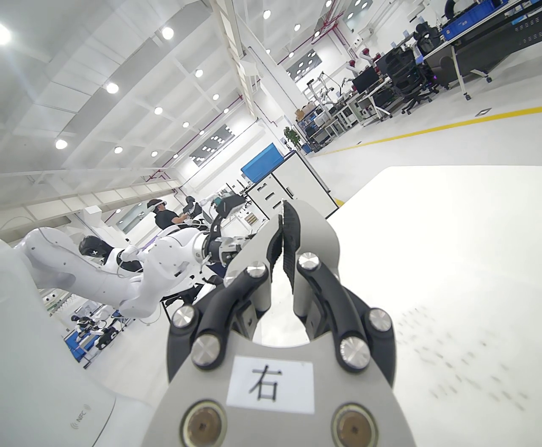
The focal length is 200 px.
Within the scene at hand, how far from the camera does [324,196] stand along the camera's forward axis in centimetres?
219.1

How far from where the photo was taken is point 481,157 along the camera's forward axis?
1.43 meters

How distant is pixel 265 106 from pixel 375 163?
15.368 ft

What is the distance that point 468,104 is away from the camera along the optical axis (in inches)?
86.88

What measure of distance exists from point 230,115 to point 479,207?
23.146 ft

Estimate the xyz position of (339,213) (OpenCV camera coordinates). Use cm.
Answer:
(21.4, 0.9, 67.3)

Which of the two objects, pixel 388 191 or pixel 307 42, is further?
pixel 307 42

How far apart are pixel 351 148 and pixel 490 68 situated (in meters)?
2.44

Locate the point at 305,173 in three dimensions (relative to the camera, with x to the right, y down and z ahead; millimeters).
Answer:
(326, -381, 2120)

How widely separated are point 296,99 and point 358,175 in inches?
128.23

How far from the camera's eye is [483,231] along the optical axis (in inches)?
11.01

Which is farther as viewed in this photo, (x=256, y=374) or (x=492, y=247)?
(x=492, y=247)

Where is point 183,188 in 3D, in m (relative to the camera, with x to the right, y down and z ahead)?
(-2.854, -0.687, 6.219)

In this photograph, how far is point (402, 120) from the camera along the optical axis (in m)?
3.51

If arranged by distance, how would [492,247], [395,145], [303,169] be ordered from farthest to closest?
[395,145] > [303,169] > [492,247]

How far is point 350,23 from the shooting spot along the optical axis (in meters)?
5.77

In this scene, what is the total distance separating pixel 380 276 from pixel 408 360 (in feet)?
0.49

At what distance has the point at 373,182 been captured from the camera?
658 millimetres

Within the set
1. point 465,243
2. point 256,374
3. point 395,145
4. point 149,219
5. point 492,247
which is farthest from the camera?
point 149,219

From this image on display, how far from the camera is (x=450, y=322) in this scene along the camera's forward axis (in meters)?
0.22

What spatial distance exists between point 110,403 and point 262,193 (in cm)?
179.9

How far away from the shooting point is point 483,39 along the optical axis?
6.323 ft

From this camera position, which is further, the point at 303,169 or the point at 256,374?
the point at 303,169
